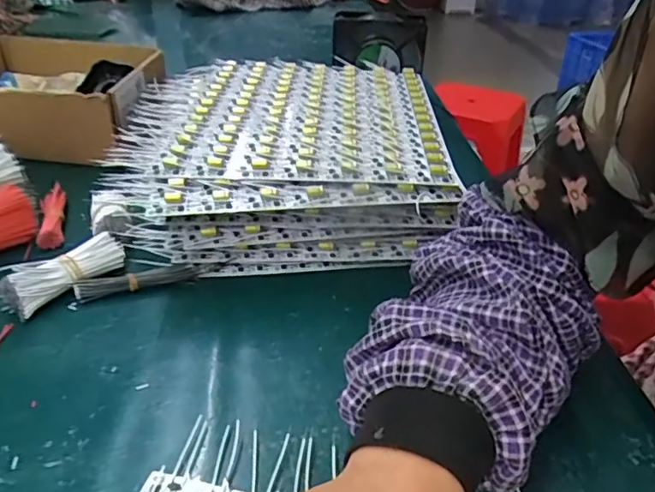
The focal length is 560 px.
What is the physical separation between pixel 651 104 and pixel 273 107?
34.9cm

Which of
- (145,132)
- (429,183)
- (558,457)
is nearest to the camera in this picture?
(558,457)

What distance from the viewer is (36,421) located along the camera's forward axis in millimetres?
325

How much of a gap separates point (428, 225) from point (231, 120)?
0.676ft

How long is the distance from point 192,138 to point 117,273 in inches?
5.09

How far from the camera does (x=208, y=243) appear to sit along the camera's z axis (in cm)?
44.5

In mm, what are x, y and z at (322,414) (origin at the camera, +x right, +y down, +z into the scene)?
(-3, 100, 332)

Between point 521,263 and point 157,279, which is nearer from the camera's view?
point 521,263

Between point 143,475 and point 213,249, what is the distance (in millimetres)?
192

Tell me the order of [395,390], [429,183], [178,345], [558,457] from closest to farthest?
[395,390], [558,457], [178,345], [429,183]

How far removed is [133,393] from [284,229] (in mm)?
169

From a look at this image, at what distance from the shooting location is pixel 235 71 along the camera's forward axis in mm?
641

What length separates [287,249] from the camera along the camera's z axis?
0.453 m

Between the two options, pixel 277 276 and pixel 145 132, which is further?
pixel 145 132

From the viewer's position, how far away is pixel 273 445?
1.025ft

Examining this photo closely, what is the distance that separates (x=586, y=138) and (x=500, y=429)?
0.156 m

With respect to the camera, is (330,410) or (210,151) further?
(210,151)

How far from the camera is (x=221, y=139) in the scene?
477 mm

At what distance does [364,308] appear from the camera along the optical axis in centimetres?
41.2

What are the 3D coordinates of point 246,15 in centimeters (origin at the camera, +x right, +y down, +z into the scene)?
(-19.4, -55.2, 134.0)

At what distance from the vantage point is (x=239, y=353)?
37.6cm

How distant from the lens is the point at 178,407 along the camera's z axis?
33.7 cm

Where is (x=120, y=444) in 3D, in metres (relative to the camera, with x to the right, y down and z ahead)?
(-0.116, 0.111, 0.314)
